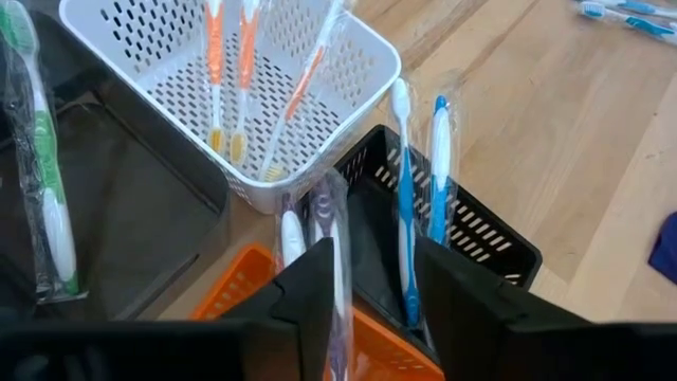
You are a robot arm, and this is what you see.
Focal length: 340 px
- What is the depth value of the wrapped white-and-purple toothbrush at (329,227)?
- 19.9 cm
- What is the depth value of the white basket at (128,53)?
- 27.2 cm
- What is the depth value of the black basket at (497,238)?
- 25.4 cm
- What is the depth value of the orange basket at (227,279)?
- 20.5 cm
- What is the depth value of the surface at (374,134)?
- 25.7 cm
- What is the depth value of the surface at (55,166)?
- 21.7 cm
